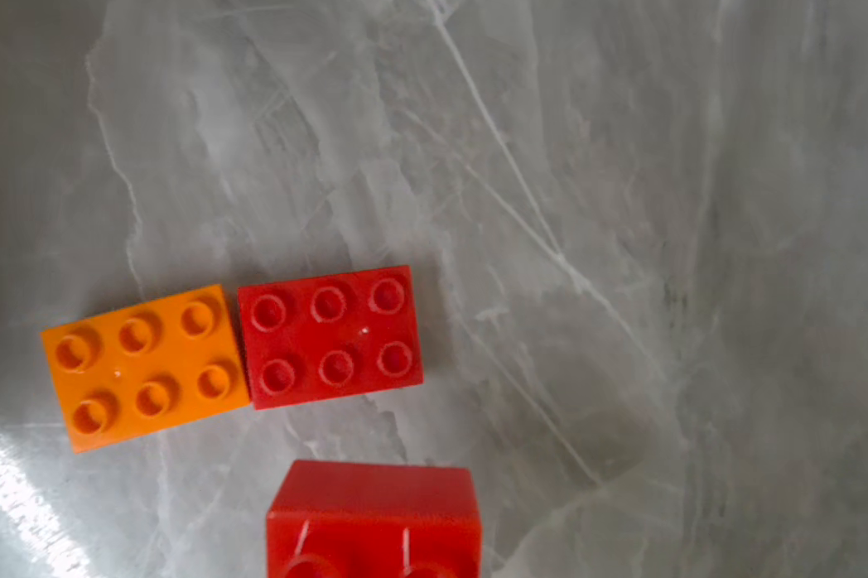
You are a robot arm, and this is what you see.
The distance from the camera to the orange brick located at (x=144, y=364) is 15cm.
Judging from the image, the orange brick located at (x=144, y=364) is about 5cm long.
